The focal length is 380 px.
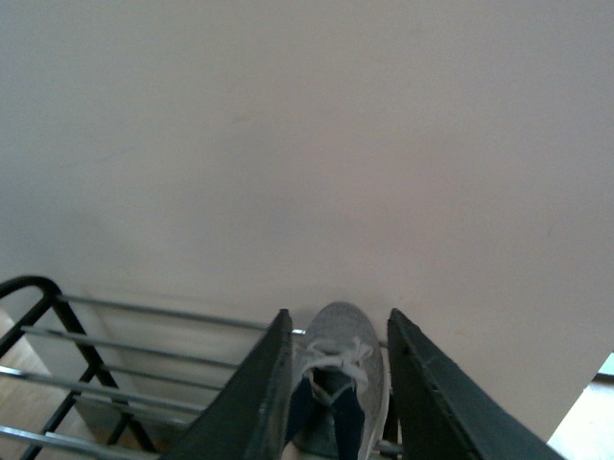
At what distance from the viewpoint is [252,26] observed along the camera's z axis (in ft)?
1.050

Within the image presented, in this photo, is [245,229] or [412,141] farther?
[245,229]

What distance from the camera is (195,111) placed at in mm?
382

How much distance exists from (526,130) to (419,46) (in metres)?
0.121

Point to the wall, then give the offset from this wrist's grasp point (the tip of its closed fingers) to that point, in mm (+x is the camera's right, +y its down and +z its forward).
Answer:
(307,144), offset (-8, -112, 279)

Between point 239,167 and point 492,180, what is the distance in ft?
0.838

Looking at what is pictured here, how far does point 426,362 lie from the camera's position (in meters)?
0.077

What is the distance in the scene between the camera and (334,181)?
39.8cm

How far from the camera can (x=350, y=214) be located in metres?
0.416

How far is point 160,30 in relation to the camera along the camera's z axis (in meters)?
0.337

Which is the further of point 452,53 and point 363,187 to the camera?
point 363,187

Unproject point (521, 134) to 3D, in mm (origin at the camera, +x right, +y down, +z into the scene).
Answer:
(189, -88, 334)

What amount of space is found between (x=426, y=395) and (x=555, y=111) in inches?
13.37

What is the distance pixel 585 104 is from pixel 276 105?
26.3 cm

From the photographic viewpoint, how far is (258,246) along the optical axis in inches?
18.39

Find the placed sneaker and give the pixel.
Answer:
(336, 358)

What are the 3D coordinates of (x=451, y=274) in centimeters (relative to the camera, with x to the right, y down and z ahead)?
(16.6, 4.6, 44.0)

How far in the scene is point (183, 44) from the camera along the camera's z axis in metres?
0.342

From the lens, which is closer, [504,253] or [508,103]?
[508,103]
